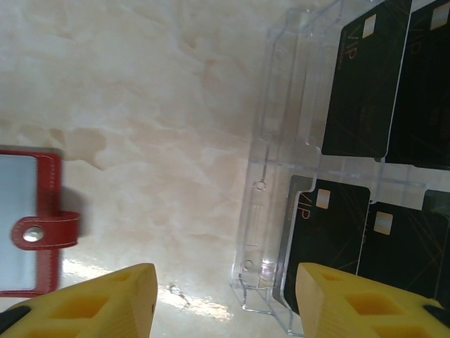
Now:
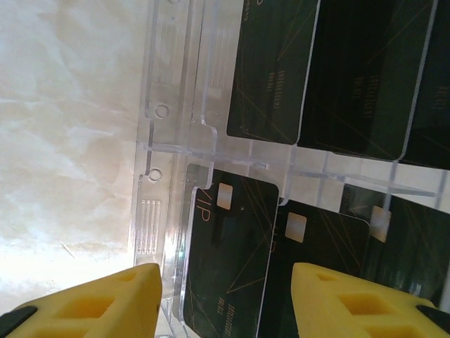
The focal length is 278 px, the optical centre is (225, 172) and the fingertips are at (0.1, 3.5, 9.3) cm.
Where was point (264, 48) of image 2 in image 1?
[355, 90]
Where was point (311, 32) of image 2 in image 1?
[396, 79]
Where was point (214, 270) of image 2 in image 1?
[311, 258]
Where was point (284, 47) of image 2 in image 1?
[373, 89]
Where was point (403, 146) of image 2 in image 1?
out of view
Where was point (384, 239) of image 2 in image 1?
out of view
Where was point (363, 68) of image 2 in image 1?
[439, 102]
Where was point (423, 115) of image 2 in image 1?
out of view
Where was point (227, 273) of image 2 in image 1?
[324, 259]
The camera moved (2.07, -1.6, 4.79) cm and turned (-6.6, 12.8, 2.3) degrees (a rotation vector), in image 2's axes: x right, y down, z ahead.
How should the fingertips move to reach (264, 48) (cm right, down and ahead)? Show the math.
Same point in image 1: (355, 90)
Lens distortion: small, but there's too little parallax to triangulate reliably
Depth: about 11.9 cm
Right of the camera = (x - centre x) * depth / focal length = (264 - 225) * 11.9 / 278 = 1.7 cm
Down from the camera = (y - centre y) * depth / focal length = (48 - 172) * 11.9 / 278 = -5.3 cm
From the fingertips = (right, down, depth) - fingertips = (1.7, -5.3, 11.9) - (0.1, 3.5, 9.3) = (1.6, -8.8, 2.6) cm
Would the fingertips close on that exact spot? no
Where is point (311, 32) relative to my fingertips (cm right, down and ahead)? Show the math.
Same point in image 1: (396, 79)
Lens distortion: small
Corrected for the turn = (396, 79) rotated by (6.6, -12.8, -2.3) degrees = (321, 48)
Parallax in y = 48 - 32 = 16 px
Pixels from centre = 48 - 172 = -124 px
Depth = (focal length * move down - pixels from centre * move ahead) / parallax = (278 * (-1.6) - (-124) * 4.79) / 16 = (-444.8 - (-593.96)) / 16 = 149.16 / 16 = 9.3 cm
Right of the camera = (x - centre x) * depth / focal length = (311 - 225) * 9.3 / 278 = 2.9 cm
Down from the camera = (y - centre y) * depth / focal length = (32 - 172) * 9.3 / 278 = -4.7 cm
From the fingertips = (right, down, depth) - fingertips = (2.9, -4.7, 9.3) - (0.1, 3.5, 9.3) = (2.8, -8.2, 0.0) cm
Would the fingertips close on that exact spot? no
